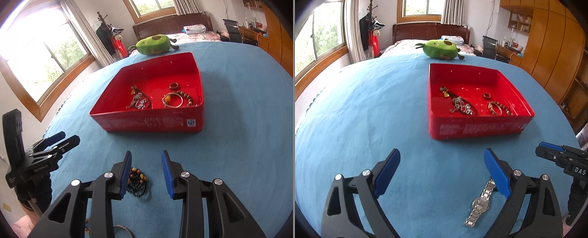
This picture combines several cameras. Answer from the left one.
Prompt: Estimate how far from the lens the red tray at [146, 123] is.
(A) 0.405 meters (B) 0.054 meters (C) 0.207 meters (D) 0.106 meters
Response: (C)

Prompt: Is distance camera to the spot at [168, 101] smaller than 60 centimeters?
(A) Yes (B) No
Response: (A)

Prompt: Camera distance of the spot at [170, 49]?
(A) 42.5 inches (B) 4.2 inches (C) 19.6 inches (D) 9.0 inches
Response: (C)

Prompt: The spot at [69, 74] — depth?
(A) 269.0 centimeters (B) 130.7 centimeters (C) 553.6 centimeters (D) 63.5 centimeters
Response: (B)

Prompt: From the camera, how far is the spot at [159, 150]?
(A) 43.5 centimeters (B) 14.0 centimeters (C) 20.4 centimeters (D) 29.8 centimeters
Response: (C)

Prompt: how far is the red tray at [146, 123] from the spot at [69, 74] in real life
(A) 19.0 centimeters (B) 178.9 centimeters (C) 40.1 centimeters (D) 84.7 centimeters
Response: (B)

